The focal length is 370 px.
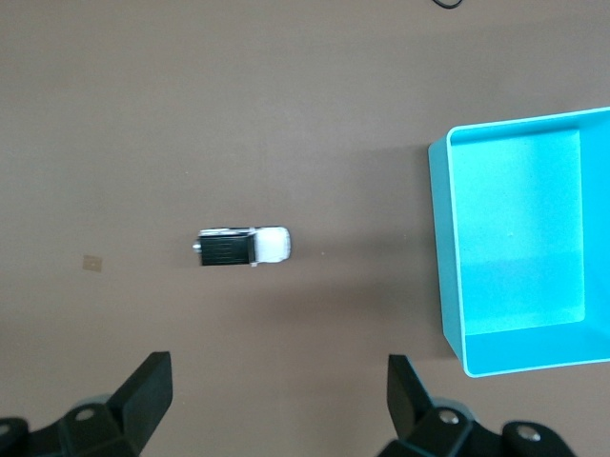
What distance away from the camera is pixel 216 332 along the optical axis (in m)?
0.576

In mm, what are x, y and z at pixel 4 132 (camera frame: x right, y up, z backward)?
(-449, 144, -542)

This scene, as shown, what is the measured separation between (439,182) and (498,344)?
256 millimetres

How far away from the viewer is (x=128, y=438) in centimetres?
11.3

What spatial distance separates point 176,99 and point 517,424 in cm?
55.4

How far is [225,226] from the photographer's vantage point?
0.555 m

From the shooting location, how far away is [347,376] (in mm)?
583

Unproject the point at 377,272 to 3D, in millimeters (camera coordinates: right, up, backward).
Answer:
(107, -65, -561)

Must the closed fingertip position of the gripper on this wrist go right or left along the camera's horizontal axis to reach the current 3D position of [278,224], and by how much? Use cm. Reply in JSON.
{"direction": "left", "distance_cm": 3.2}

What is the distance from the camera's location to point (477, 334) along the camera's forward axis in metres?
0.569

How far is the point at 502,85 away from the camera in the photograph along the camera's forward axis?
526 mm

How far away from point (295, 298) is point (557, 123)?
433 millimetres

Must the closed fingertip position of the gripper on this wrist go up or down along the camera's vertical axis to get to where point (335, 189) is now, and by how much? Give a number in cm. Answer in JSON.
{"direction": "up", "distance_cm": 11.9}

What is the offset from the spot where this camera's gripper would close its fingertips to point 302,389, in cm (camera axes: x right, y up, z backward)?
(0.3, -19.6, -42.3)

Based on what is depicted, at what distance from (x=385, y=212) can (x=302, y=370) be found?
28.0cm

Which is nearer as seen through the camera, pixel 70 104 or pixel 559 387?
pixel 70 104

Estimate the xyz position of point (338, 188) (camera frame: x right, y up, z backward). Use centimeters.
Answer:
(4.6, 6.1, -54.7)

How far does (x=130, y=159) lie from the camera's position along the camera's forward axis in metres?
0.545

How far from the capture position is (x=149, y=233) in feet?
1.831

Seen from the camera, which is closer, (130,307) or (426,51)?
(426,51)

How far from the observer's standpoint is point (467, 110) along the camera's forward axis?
0.531 metres

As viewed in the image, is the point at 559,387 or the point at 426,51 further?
the point at 559,387

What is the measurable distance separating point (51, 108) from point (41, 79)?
4.2cm

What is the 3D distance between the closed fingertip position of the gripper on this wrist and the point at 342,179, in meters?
0.409

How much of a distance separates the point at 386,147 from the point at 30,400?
693 mm
